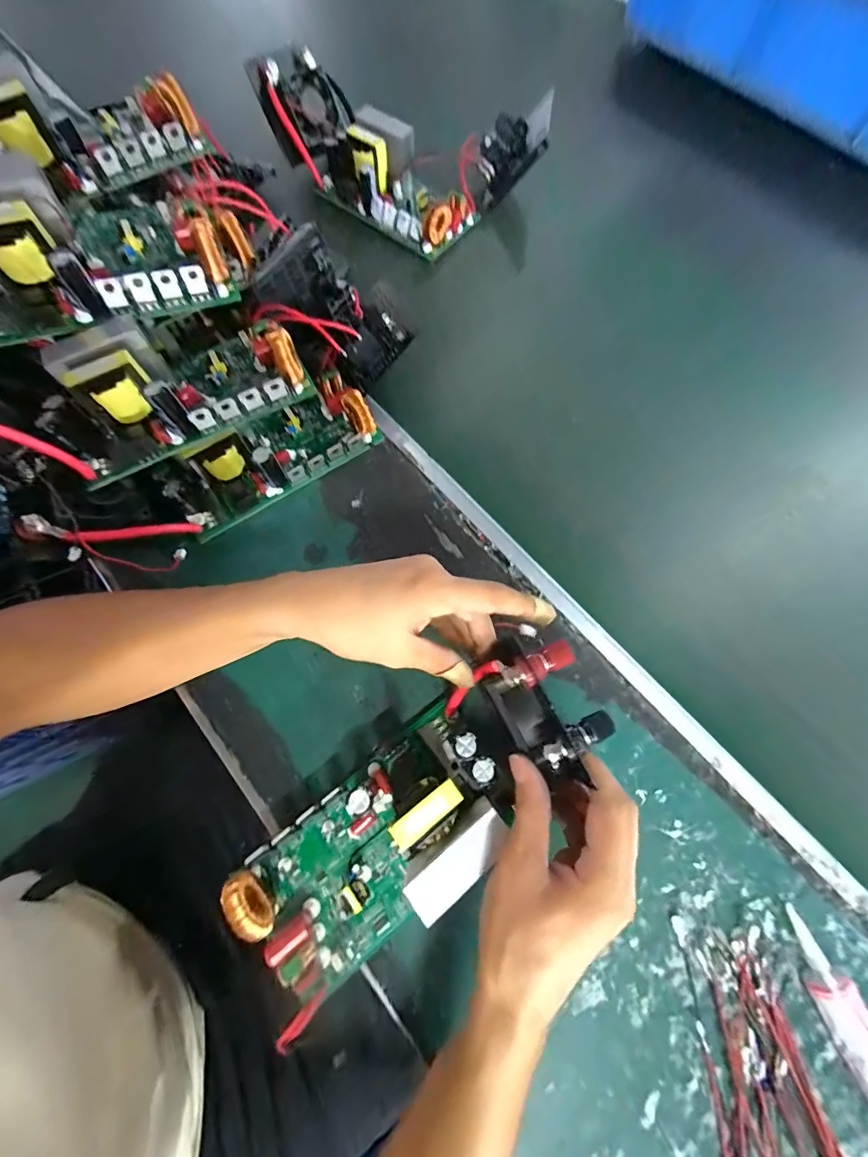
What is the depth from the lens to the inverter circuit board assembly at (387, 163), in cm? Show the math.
Edge pixels: (247, 76), (550, 128)
Real size across the view ~ 34.6 cm
Size in pixels = sqrt((550 - 247)**2 + (128 - 76)**2) = 307 px
Focal length ~ 440 px
Depth = focal length * real size / size in pixels = 440 * 34.6 / 307 = 49.6 cm
